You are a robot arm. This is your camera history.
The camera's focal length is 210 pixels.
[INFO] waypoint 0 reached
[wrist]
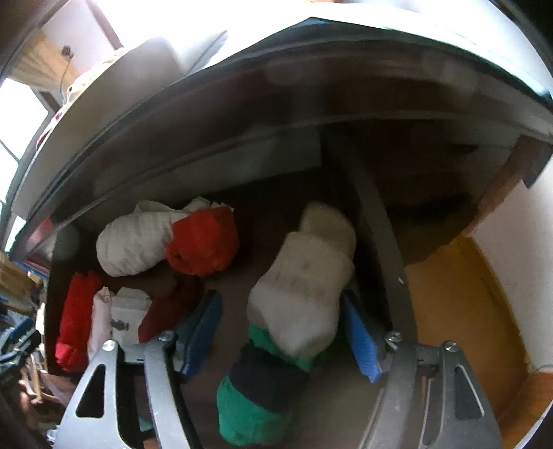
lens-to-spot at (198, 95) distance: 8 cm.
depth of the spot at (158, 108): 8 cm.
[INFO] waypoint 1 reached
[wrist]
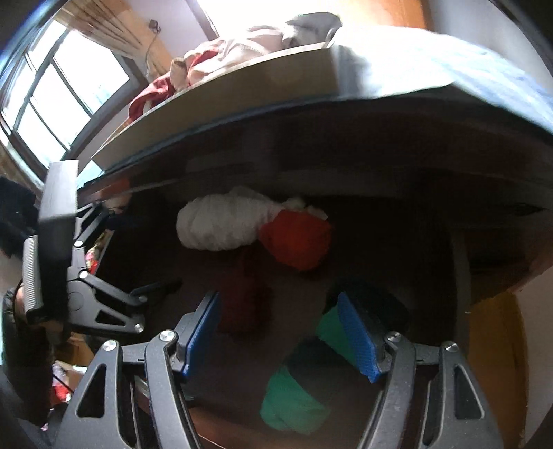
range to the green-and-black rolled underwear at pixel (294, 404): 12 cm.
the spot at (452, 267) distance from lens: 11 cm.
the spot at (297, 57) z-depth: 8 cm.
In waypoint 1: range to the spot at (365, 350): 8 cm.
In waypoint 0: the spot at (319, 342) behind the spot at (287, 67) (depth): 2 cm.
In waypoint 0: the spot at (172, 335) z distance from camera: 7 cm.
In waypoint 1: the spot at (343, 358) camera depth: 13 cm.
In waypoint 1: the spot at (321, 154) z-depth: 13 cm.
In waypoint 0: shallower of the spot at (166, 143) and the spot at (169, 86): The spot at (169, 86).
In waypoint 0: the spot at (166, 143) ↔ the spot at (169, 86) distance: 4 cm.
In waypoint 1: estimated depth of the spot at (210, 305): 10 cm.
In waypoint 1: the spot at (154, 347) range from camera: 6 cm.
